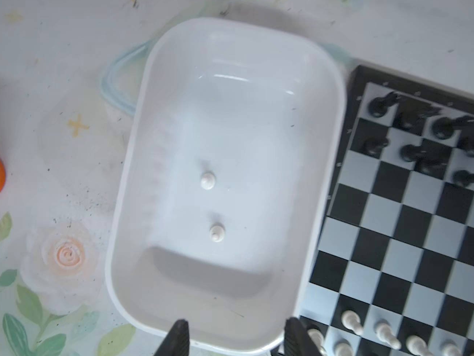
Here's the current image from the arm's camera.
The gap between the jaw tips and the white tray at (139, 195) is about 6.6 in.
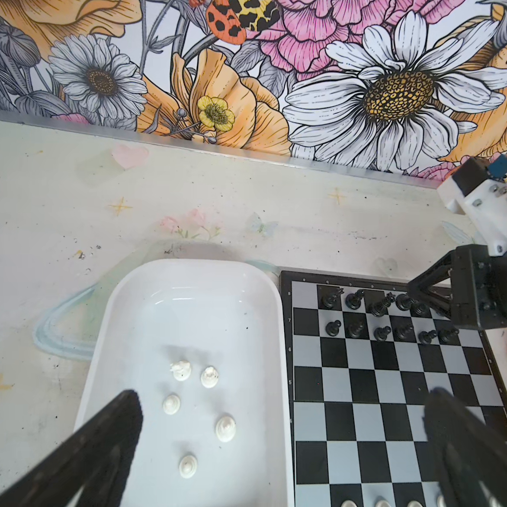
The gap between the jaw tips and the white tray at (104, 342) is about 8.8 in.
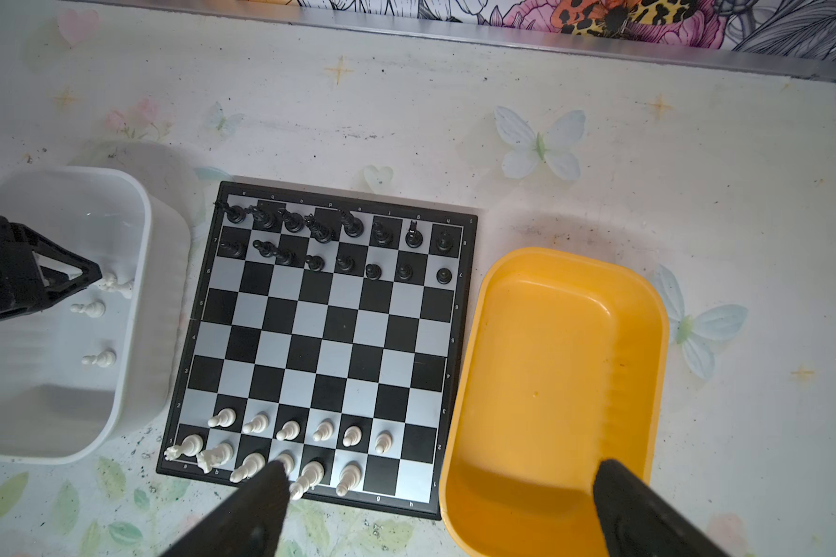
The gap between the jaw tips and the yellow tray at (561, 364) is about 10.4 in.
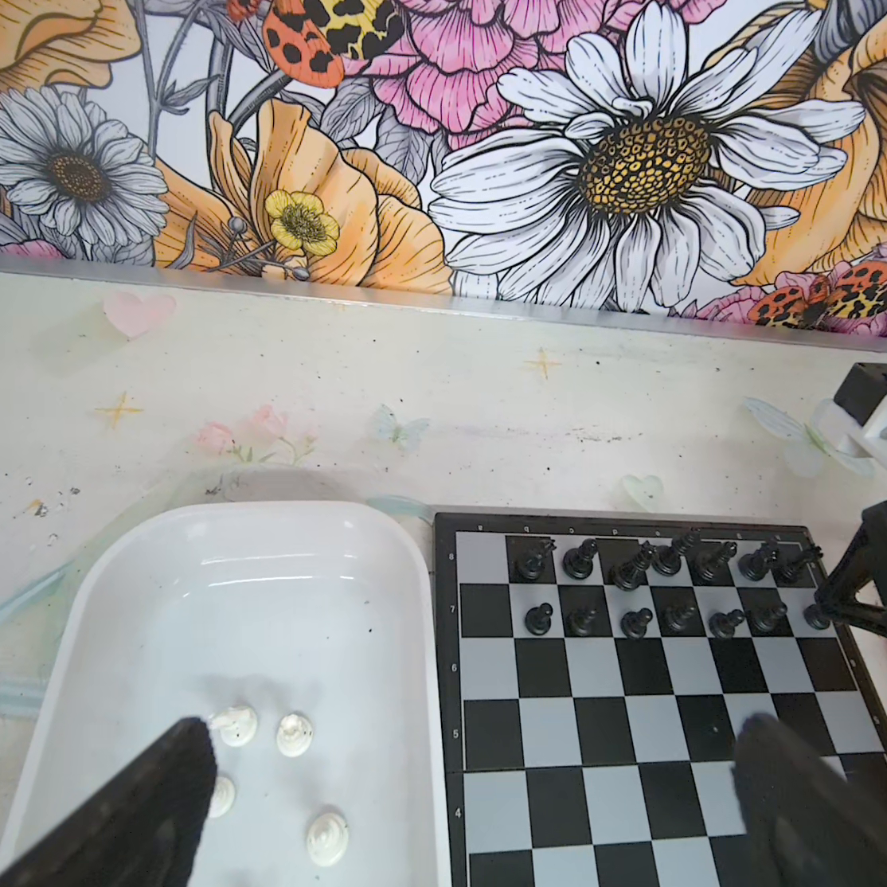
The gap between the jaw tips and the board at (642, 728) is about 9.9 in.
